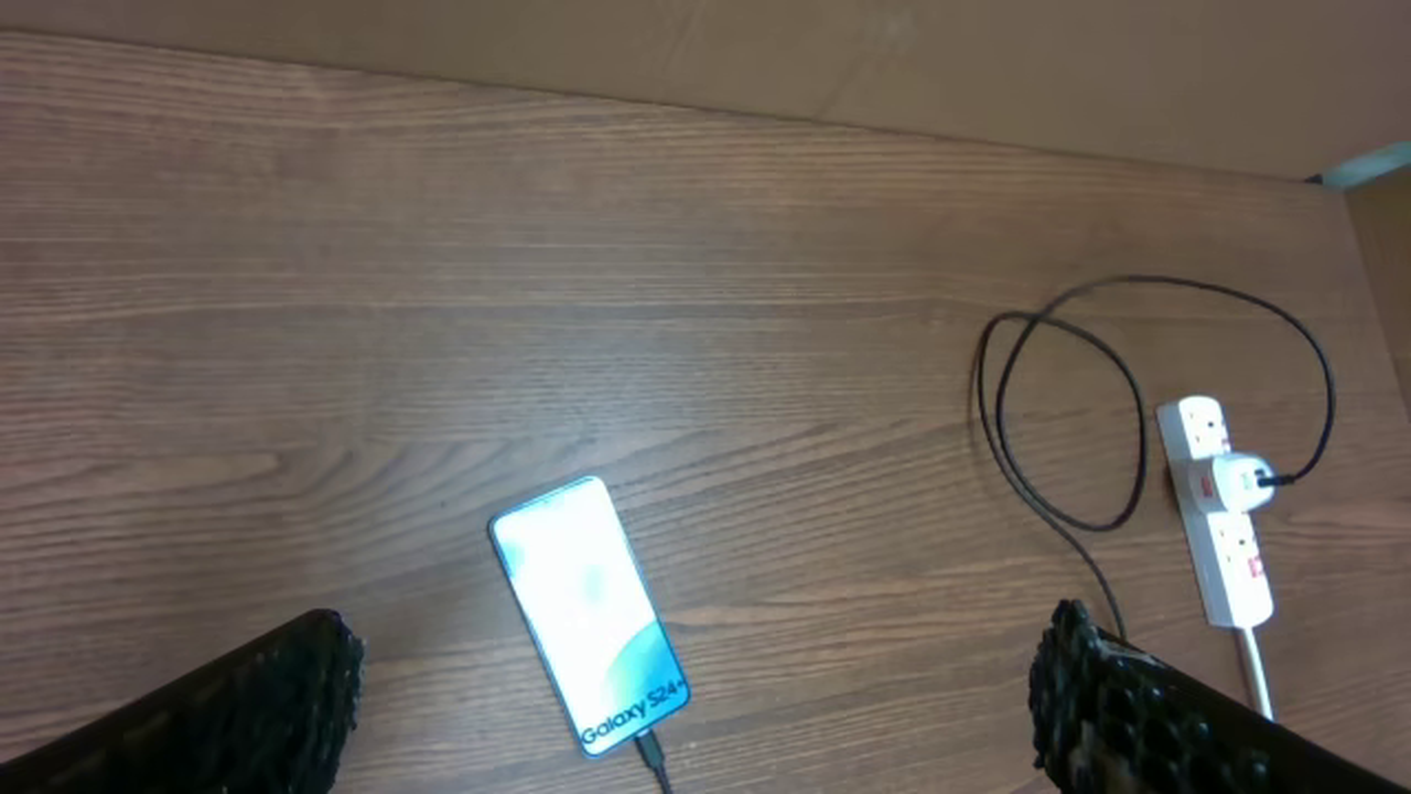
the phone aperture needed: 7.2 centimeters.
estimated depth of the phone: 45.0 centimeters.
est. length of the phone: 15.7 centimeters.
